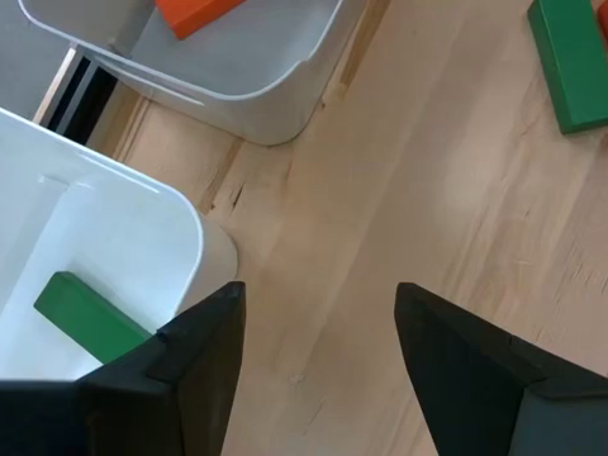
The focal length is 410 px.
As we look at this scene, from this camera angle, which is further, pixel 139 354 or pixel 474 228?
pixel 474 228

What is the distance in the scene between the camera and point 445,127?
8.80 inches

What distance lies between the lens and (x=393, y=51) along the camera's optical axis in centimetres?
23.5

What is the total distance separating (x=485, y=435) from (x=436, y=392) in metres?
0.016

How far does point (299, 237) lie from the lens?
22.5 centimetres

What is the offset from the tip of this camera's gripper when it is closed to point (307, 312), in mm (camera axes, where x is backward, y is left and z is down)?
(-108, 5, 25)

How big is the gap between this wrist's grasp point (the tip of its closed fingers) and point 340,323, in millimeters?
110

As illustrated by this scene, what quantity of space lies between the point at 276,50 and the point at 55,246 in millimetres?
178

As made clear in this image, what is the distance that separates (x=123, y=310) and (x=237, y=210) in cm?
8.8

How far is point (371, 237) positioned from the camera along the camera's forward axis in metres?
0.220

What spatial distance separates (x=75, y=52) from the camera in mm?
245

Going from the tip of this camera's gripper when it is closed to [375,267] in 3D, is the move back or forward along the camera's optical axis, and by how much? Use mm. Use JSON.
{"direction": "forward", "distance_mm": 107}

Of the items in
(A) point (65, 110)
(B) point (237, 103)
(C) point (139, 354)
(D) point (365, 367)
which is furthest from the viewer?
(A) point (65, 110)

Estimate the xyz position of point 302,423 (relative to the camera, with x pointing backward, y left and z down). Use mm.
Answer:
(-210, 1, 101)

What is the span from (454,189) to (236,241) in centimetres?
12.1

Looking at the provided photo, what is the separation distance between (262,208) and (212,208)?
0.030 meters

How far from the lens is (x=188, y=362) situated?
63mm

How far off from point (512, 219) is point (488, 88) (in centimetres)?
7.3

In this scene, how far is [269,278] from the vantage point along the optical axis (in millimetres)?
224

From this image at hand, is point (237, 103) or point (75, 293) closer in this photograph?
point (237, 103)

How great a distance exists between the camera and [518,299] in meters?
0.206

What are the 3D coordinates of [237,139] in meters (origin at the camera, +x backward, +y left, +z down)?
(-0.241, 0.039, -0.052)

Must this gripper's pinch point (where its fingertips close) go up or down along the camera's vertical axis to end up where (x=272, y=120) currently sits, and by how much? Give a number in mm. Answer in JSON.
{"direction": "up", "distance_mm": 71}

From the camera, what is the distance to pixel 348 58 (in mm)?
239

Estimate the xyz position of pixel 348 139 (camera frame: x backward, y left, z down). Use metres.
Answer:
(-0.231, -0.025, -0.049)

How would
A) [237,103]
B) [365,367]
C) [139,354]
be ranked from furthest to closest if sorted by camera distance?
[365,367], [237,103], [139,354]

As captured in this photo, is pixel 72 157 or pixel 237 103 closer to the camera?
pixel 237 103
